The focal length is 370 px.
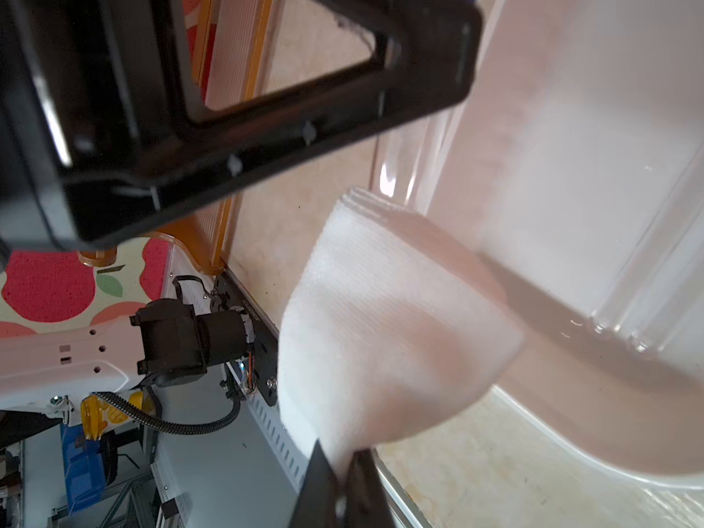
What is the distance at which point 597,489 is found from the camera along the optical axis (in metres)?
0.227

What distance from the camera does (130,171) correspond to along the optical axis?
2.42 inches

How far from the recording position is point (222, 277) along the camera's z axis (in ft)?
1.763

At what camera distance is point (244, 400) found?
52.2 centimetres

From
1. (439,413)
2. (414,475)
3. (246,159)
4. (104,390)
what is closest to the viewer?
(246,159)

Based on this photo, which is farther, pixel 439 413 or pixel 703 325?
pixel 703 325

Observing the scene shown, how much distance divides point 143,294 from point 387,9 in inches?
31.69

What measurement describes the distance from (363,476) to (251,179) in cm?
6.1

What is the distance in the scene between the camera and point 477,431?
277mm

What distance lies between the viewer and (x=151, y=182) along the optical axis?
63 mm

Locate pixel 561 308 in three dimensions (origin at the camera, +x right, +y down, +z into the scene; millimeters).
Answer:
(126, 25, 230)

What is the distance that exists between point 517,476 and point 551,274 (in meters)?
0.130

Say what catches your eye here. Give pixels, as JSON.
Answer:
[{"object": "white cloth", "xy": [382, 330]}]

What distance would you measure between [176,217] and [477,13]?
6.3 cm

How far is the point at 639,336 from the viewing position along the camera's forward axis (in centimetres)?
20.5

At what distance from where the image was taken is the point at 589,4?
0.685 feet

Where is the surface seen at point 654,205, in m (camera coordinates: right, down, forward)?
(0.156, -0.028, 0.197)

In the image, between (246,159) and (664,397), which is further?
(664,397)
